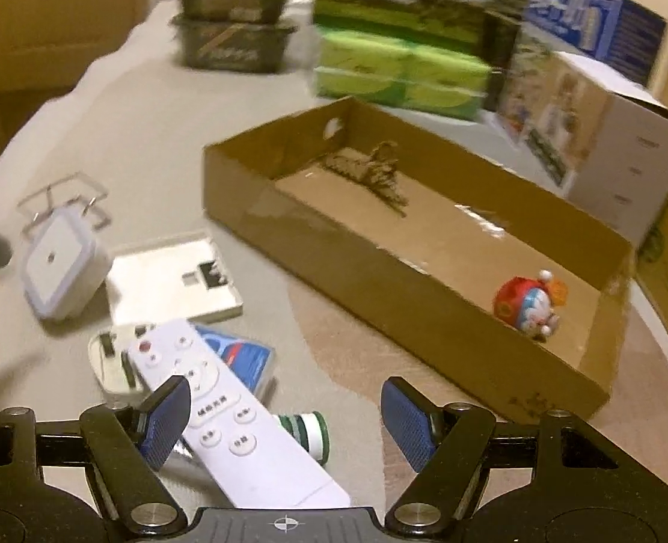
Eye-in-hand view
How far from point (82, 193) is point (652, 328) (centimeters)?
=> It's about 57.6cm.
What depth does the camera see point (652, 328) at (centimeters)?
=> About 37.5cm.
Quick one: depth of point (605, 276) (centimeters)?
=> The depth is 38.5cm.
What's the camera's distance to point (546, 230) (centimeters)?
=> Approximately 40.7cm.
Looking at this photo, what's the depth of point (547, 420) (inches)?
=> I'd estimate 3.3in.
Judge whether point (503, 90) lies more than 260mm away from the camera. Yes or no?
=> yes
